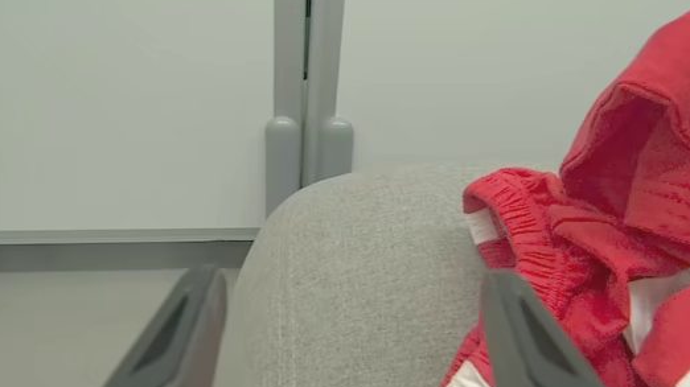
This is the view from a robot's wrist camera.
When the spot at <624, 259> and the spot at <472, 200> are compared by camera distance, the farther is the spot at <472, 200>.
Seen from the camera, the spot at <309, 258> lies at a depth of 37.5cm.
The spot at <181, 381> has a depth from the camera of 8.3cm.
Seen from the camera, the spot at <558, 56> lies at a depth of 76.5cm.
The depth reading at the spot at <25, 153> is 75.2cm.
